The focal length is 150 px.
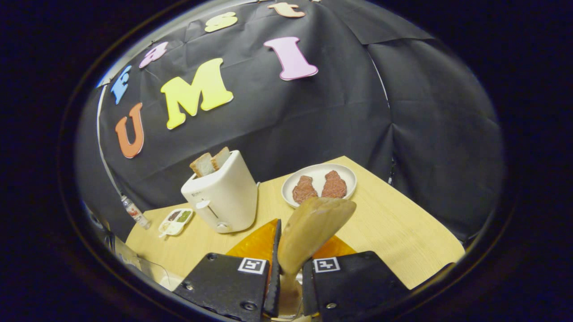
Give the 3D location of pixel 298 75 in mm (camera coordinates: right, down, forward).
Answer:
(42, -427, 509)

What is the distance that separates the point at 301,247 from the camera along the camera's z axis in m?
0.067

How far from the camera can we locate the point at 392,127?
0.625 meters

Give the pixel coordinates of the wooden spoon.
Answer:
(315, 223)

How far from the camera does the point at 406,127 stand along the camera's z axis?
52.4 cm

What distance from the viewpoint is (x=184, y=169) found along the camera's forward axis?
1.833 feet

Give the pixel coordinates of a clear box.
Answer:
[147, 270]

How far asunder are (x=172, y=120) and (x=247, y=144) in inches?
16.59

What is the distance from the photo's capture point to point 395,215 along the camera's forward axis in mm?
210

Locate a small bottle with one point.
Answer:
(134, 212)

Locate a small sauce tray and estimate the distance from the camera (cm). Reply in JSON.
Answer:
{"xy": [174, 221], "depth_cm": 35.5}

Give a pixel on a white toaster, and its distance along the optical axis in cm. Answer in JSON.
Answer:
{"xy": [221, 197], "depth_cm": 25.4}

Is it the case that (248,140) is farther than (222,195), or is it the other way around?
(248,140)

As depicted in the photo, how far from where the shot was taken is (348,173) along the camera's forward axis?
377 mm

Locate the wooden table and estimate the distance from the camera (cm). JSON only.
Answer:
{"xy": [389, 232], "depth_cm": 18.2}

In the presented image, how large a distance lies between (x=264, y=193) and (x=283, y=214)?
0.134m

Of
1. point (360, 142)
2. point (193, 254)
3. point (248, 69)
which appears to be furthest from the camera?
point (360, 142)

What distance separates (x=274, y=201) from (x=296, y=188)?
0.074 meters

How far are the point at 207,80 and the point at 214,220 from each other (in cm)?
64.0

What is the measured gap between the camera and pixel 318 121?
585 mm

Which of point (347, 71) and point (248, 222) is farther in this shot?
point (347, 71)

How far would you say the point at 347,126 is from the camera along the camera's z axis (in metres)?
0.604

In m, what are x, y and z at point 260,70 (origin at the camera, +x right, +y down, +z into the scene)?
(-0.119, -0.452, 0.489)
